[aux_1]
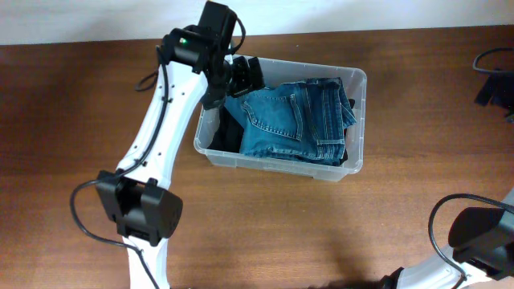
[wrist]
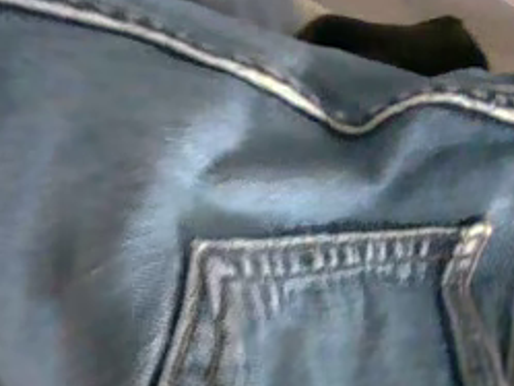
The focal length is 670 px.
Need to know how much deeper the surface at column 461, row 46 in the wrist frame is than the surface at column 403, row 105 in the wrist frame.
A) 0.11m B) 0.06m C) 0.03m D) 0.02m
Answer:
B)
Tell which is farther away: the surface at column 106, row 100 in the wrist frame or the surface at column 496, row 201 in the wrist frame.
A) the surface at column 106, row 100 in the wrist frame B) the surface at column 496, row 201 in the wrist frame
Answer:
B)
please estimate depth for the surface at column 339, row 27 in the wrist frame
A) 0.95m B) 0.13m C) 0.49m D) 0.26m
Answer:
D)
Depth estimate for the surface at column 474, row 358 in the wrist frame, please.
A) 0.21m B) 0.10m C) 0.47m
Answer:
A)
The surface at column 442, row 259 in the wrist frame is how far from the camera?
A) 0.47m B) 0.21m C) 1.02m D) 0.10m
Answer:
B)
